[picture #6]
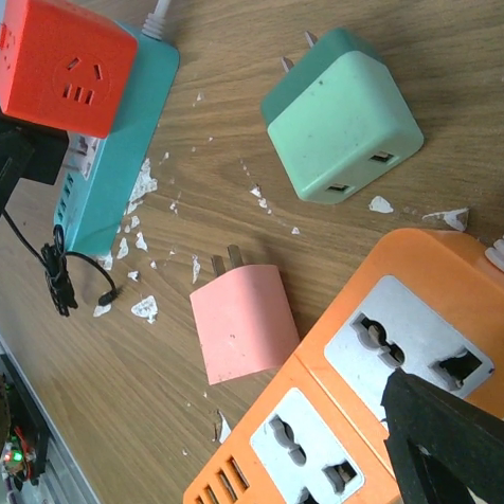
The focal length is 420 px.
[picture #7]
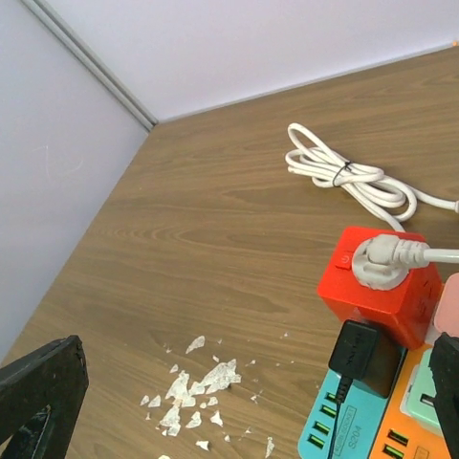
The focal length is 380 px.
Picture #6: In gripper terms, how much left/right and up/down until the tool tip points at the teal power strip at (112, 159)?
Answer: 5.3cm left and 0.9cm up
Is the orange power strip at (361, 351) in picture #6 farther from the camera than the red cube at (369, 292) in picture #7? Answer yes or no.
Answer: no
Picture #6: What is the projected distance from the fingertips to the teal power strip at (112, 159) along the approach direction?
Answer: 19.8cm
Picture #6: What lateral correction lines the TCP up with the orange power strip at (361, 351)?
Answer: 4.8cm right
